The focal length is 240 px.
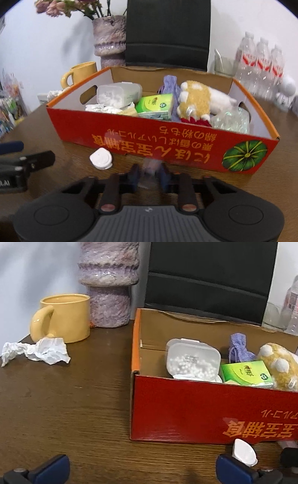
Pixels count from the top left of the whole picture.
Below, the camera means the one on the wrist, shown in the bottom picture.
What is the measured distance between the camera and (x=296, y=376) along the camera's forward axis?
27.7 centimetres

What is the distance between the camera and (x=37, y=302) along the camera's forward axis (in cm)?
59.6

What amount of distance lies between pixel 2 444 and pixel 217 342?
1.188 feet

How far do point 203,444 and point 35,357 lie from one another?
274 mm

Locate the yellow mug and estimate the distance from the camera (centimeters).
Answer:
(66,318), 39.0 centimeters

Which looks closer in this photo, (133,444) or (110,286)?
(133,444)

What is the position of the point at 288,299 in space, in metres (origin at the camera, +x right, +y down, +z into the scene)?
(0.370, -0.184, 0.534)

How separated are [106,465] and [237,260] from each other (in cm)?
43.6

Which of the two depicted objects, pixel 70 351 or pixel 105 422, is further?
pixel 70 351

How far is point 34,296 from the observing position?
1.929 ft

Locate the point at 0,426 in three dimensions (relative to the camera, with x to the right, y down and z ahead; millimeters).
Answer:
(-157, 62, 205)

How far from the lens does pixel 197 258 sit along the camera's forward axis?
1.404 feet

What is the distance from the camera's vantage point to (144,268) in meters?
0.53

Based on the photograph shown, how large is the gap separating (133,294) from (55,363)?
302mm

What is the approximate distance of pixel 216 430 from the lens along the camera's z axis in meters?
0.20

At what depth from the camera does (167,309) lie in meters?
0.47

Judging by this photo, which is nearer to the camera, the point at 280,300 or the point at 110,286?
the point at 110,286

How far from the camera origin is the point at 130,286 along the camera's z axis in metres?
0.51
